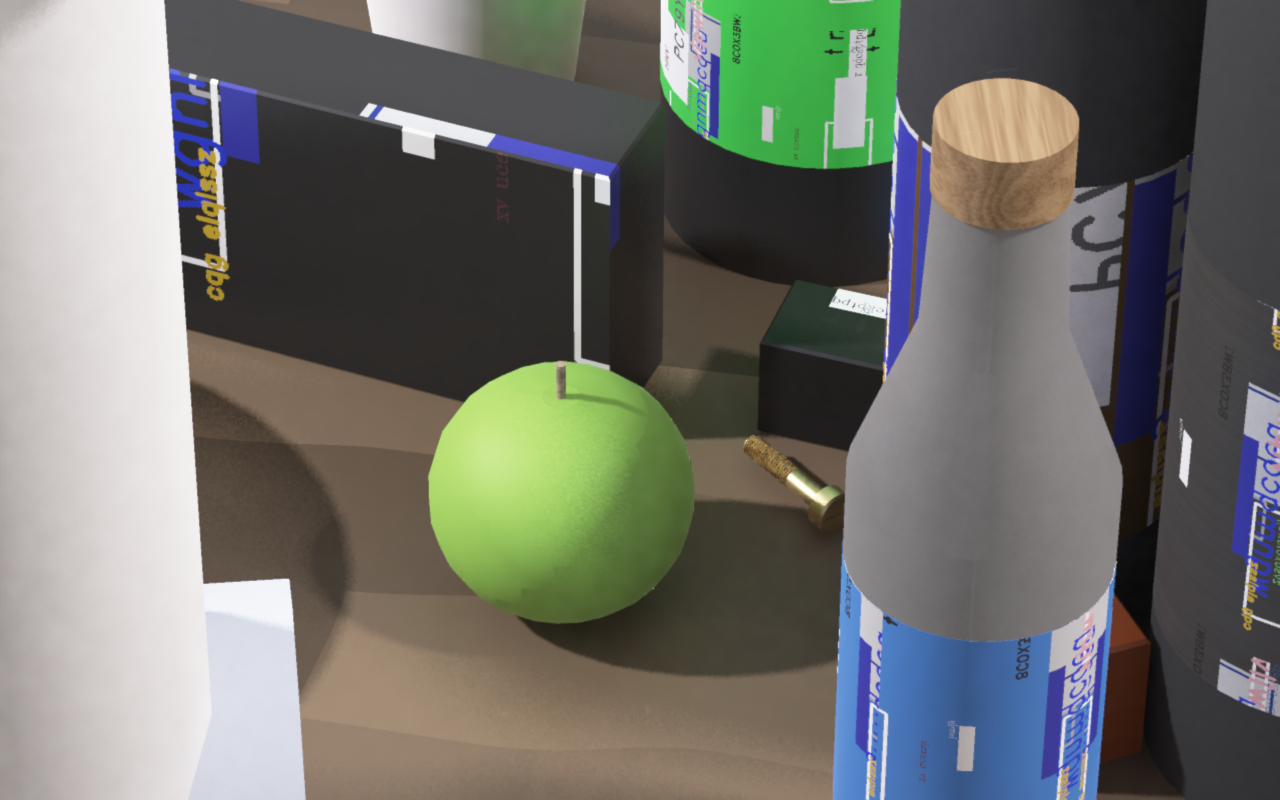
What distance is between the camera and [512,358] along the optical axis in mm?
1306

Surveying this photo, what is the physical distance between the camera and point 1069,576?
42.11 inches

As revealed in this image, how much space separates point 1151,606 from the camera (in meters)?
1.24

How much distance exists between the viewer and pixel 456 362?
1314mm

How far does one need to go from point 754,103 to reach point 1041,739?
28.6 cm

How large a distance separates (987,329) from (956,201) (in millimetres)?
31

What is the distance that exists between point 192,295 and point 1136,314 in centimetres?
28.8

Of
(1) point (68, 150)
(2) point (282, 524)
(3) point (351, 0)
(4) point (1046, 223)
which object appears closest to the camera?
(1) point (68, 150)

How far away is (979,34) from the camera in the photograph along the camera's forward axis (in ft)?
3.70

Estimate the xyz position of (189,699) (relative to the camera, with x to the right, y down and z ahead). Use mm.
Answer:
(-85, 57, 943)

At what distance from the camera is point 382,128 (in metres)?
1.28

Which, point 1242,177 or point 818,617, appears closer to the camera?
point 1242,177

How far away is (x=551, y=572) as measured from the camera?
1.22m

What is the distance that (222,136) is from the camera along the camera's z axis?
1.30 m

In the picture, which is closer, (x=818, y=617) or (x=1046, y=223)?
(x=1046, y=223)

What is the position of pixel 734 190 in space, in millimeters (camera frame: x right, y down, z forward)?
(26, -57, 1351)

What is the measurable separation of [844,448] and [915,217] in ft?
0.47
